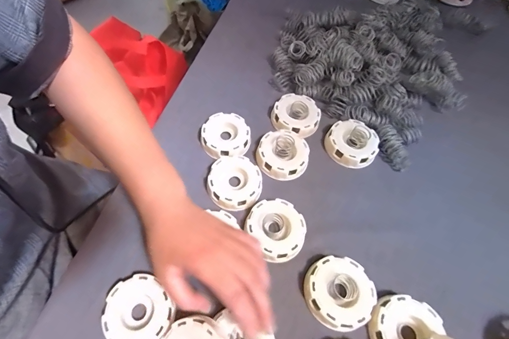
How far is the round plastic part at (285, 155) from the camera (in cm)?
40.8
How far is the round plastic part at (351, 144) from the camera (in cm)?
41.9
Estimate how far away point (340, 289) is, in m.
0.31
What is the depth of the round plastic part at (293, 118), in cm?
44.3
